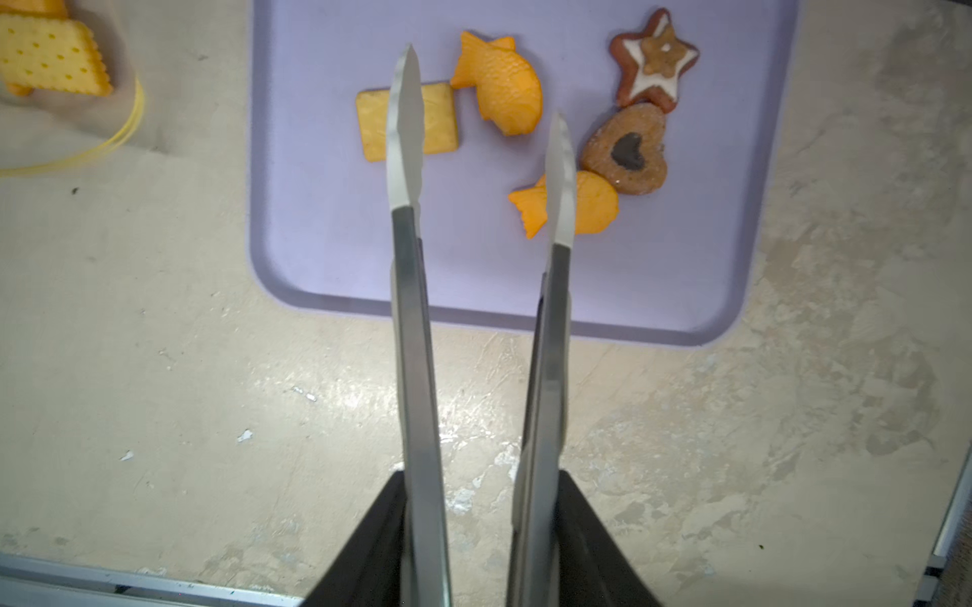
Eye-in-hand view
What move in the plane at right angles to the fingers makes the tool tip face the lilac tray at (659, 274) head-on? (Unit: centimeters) Right: 11.7 cm; up: 0.1 cm.
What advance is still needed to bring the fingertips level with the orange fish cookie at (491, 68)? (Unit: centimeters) 16.7 cm.
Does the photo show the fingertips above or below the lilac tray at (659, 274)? Below.
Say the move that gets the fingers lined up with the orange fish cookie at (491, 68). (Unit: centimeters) Right: 0.4 cm; up: 11.2 cm.
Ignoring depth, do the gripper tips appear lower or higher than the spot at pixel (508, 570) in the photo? Higher.
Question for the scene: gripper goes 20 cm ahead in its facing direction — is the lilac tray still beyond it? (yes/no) No.
